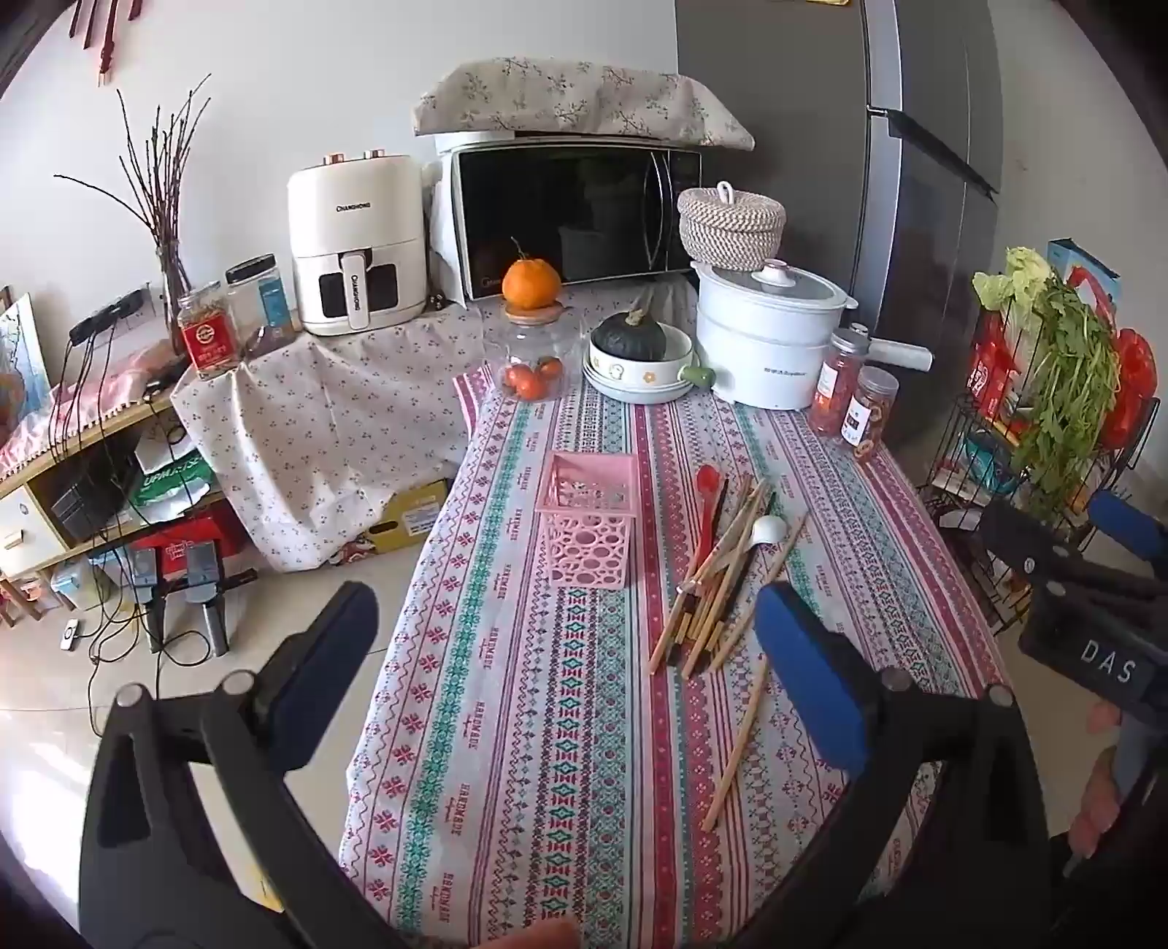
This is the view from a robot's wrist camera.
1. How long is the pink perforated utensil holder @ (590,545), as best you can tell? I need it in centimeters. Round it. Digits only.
12
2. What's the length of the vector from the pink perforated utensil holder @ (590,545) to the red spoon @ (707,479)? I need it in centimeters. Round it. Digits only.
20
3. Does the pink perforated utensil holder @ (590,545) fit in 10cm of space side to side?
yes
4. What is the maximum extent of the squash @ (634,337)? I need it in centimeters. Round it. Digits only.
10
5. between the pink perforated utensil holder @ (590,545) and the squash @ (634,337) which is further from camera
squash
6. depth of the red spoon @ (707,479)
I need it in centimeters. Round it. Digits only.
49
